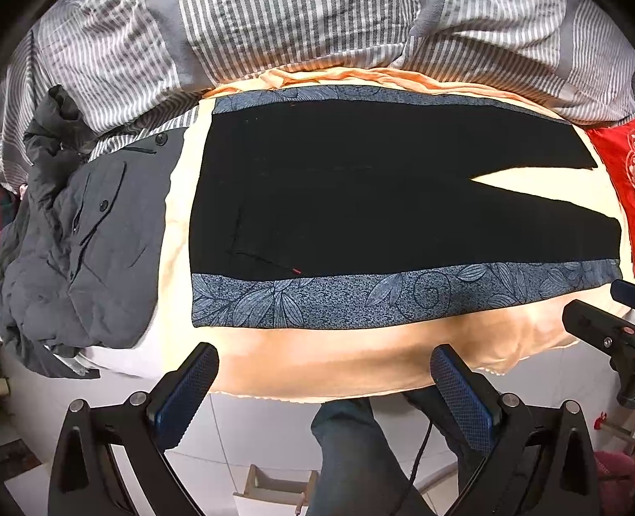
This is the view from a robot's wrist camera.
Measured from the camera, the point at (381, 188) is 0.31 meters away.
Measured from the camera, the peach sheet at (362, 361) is 0.30 meters away.
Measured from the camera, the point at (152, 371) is 0.32 meters away.
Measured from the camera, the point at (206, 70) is 0.32 meters away.
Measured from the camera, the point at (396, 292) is 0.28 meters away.
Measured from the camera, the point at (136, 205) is 0.34 meters away.
